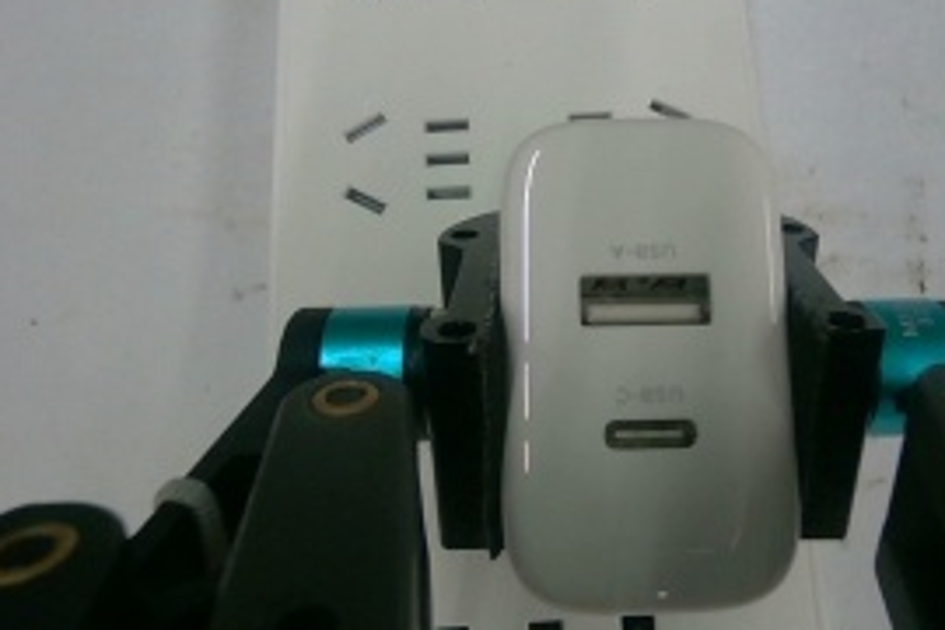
width of the white charger in scene = 3.4 centimetres
greater camera distance (the white charger, the power strip) = the power strip
est. length of the white charger = 6.2 centimetres
